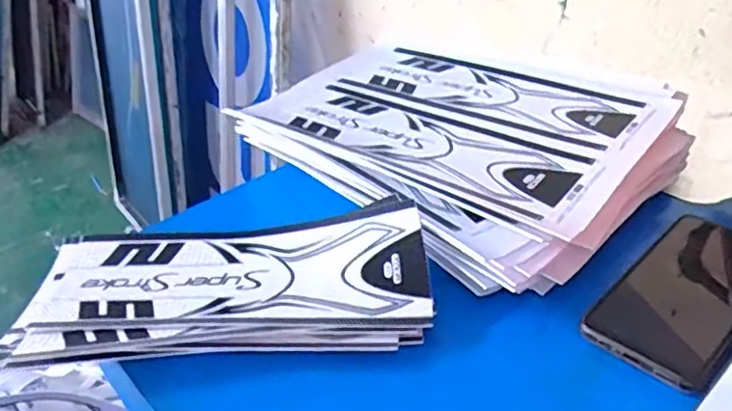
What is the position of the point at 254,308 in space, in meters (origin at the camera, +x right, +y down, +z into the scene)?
(-0.076, 0.070, 0.420)

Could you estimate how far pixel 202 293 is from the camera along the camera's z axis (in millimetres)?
438

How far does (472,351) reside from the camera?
0.396 m

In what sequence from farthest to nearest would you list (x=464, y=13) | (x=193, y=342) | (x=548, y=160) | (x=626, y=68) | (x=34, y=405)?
(x=464, y=13) → (x=626, y=68) → (x=34, y=405) → (x=548, y=160) → (x=193, y=342)

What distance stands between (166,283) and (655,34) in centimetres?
91.7

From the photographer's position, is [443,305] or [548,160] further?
[548,160]

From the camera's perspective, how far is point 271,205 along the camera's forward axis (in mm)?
597

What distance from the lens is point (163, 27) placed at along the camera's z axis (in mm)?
2001

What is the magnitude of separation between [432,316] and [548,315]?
0.079 metres

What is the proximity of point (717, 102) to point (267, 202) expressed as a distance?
0.821m

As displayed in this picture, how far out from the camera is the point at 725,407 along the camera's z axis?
1.076 feet

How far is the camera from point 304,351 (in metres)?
0.394

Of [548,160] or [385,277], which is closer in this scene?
[385,277]

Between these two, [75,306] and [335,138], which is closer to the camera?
[75,306]

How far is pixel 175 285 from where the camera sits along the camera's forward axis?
0.447 m

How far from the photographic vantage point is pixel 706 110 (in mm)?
1036

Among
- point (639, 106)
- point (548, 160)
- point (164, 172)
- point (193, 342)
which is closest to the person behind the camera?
point (193, 342)

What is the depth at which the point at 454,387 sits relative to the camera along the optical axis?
0.386 m

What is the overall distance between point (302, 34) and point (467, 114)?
1361 mm

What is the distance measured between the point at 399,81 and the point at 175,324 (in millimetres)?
336

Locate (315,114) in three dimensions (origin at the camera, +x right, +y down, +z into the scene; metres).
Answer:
(-0.047, -0.084, 0.567)

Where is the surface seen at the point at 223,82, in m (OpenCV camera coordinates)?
(-0.429, -0.371, 1.862)

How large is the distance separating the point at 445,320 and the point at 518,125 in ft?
0.667
